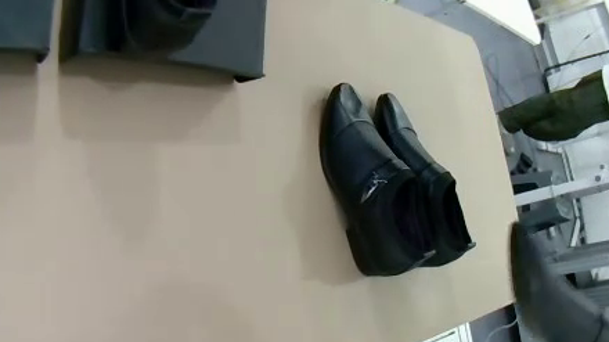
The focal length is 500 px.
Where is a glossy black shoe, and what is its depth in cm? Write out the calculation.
Pixel: (453, 241)
Edges: (396, 99), (453, 259)
Apparent size = sqrt((453 - 396)^2 + (259 - 99)^2) = 170 px
Real size ≈ 25.9 cm
Depth = focal length * real size / apparent size = 500 * 25.9 / 170 = 76.2 cm
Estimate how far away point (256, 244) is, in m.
0.570
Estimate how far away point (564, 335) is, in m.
0.497
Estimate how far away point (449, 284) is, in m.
0.829
